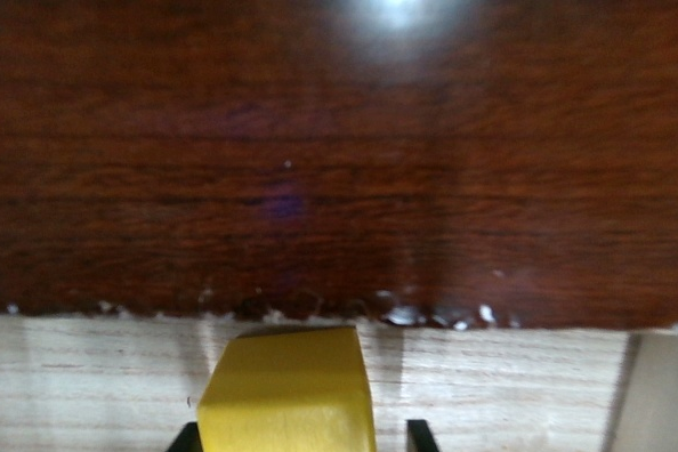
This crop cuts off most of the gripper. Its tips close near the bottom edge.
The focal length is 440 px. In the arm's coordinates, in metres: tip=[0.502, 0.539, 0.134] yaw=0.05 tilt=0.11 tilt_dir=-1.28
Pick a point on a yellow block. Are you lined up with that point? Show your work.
Yellow block: at (291, 430)
Going straight down, the gripper lands at: (307, 436)
Gap right in the picture: about -0.002 m
Gap up in the picture: about 0.028 m
Picture right, in the arm's axes = (cos(yaw), sin(yaw)) = (cos(0.05), sin(0.05)) = (0.999, 0.050)
Picture up, in the arm's axes = (-sin(yaw), cos(yaw)) = (-0.050, 0.999)
Move = gap right * picture right + gap up * picture up = -0.002 * (0.999, 0.050) + 0.028 * (-0.050, 0.999) = (-0.003, 0.028) m
Target = tip + move = (0.502, 0.539) + (-0.003, 0.028) = (0.499, 0.567) m
Length of the move = sqrt((-0.003)^2 + 0.028^2) = 0.028 m
Lined up (within 0.02 m)? 0.028 >= 0.02, so no
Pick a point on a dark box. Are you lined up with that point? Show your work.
Dark box: at (335, 160)
Going straight down, the gripper lands at: (307, 436)
Gap right in the picture: about 0.010 m
Gap up in the picture: about 0.097 m
Picture right, in the arm's axes = (cos(yaw), sin(yaw)) = (cos(0.05), sin(0.05)) = (0.999, 0.050)
Picture up, in the arm's axes = (-sin(yaw), cos(yaw)) = (-0.050, 0.999)
Move = gap right * picture right + gap up * picture up = 0.010 * (0.999, 0.050) + 0.097 * (-0.050, 0.999) = (0.005, 0.097) m
Target = tip + move = (0.502, 0.539) + (0.005, 0.097) = (0.507, 0.636) m
Length of the move = sqrt(0.005^2 + 0.097^2) = 0.097 m
Lined up (within 0.02 m)? 0.097 >= 0.02, so no
